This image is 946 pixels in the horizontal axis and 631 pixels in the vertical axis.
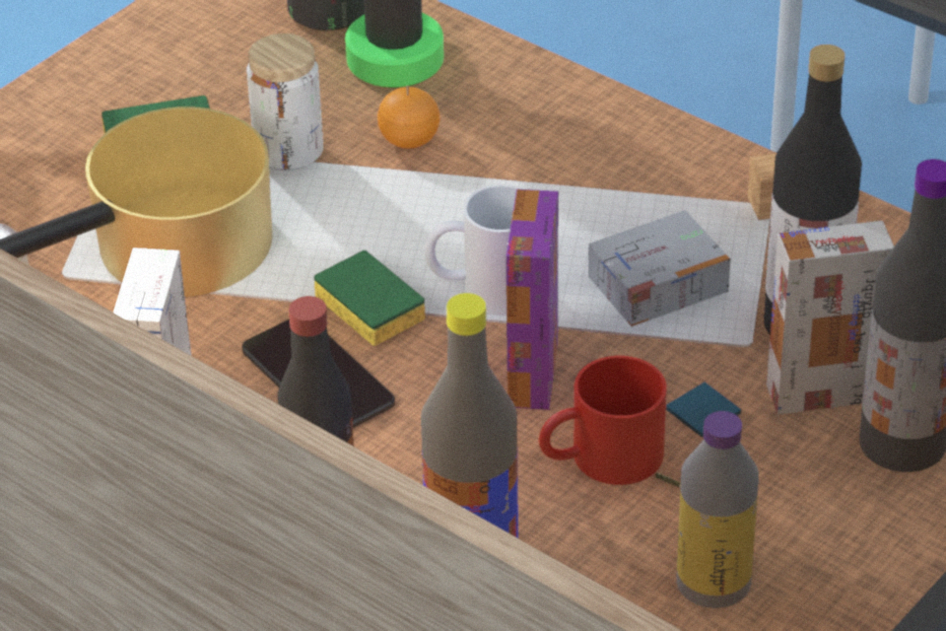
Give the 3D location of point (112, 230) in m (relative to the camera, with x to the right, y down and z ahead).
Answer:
(-0.332, -0.079, 2.532)

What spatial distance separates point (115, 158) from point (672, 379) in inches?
22.76

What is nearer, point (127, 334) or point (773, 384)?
point (127, 334)

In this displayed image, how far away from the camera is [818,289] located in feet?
7.669

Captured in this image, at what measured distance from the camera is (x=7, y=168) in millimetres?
2713

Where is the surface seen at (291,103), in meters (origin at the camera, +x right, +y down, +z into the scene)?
(-0.175, -0.204, 2.638)

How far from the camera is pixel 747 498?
218.3 cm

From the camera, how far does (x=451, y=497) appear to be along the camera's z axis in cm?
217.3

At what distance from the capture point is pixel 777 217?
7.937 feet

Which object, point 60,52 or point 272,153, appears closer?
point 272,153

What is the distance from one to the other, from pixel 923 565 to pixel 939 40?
191.2 centimetres

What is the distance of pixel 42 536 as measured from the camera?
2022mm

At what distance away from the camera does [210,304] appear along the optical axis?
2554 millimetres

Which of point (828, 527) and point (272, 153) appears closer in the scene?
point (828, 527)

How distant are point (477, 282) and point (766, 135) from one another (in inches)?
57.79

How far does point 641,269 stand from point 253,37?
0.581 meters

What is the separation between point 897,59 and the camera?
4038 mm

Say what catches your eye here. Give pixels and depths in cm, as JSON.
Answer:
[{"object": "jar", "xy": [286, 100], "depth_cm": 263.5}, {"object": "tile", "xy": [700, 406], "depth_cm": 243.0}]
